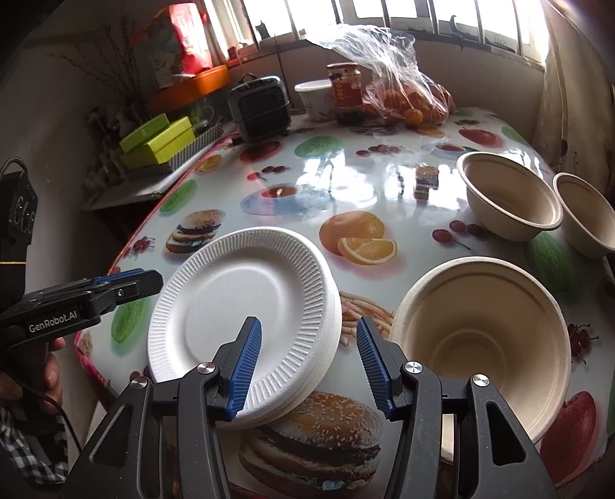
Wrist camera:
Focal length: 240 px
**Question:** So how far away from us is the point at <184, 266> in this picture?
**Answer:** 219 millimetres.

**Question:** So how far away from us is the point at <218, 129> in this picture?
**Answer:** 596 millimetres.

**Question:** So how far away from us is the point at <457, 215> in this picture?
**Answer:** 215 millimetres.

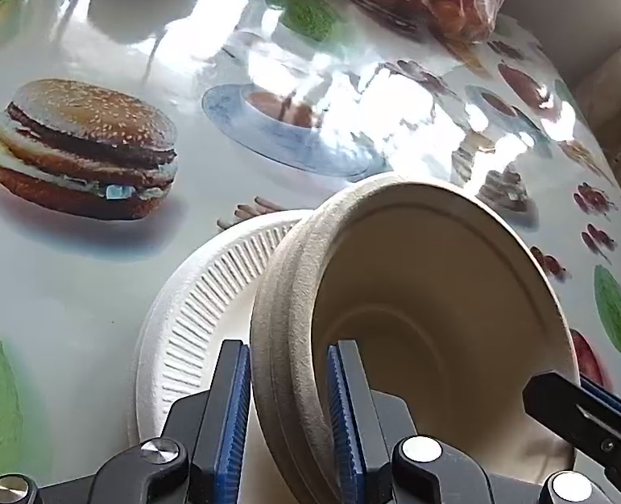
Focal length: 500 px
**Question:** So how far away from us is the point at <191, 439> in this picture?
**Answer:** 86 millimetres.

**Question:** So how far away from us is the point at <329, 342> in this picture?
**Answer:** 181 millimetres.

**Question:** So how far away from us is the point at <167, 492> in this picture?
**Answer:** 75 millimetres.

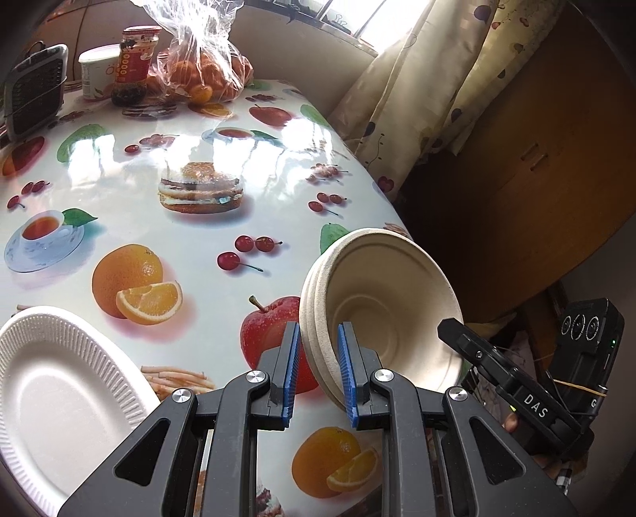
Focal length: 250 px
**Question:** So how far away from us is the point at <172, 161> in this picture?
**Answer:** 227 millimetres.

**Question:** So how far away from us is the point at <419, 183> in this picture?
**Answer:** 962 millimetres.

**Question:** So how far away from us is the point at <278, 118> in this picture?
**Answer:** 389 millimetres.

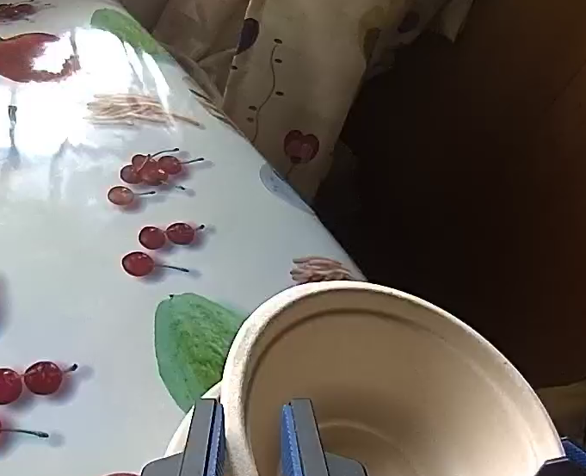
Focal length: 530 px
**Question:** So how far away from us is the point at <300, 383> in this picture?
**Answer:** 177 millimetres.

**Question:** So how far away from us is the point at <427, 381> in this picture?
**Answer:** 197 millimetres.

**Question:** So how far away from us is the point at <294, 356> in this picture?
**Answer:** 174 millimetres.

